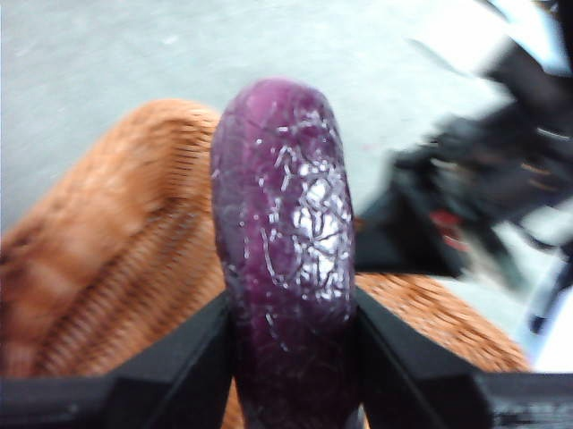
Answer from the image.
Prompt: Find the distance between the dark purple eggplant at pixel <286, 241> and the camera. In mm, please. Answer in JSON.
Response: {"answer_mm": 91}

Prompt: How much distance separates the camera from point <273, 124> (mm)? Answer in JSON.
Response: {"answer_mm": 94}

Prompt: Could you tell me how far apart point <25, 207> and the dark purple eggplant at pixel <286, 241> really are (mm)? Answer in JSON.
Response: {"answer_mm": 334}

Prompt: Give me the range from the camera to point <15, 71>. In mm, please. Answer in JSON.
Response: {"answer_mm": 412}

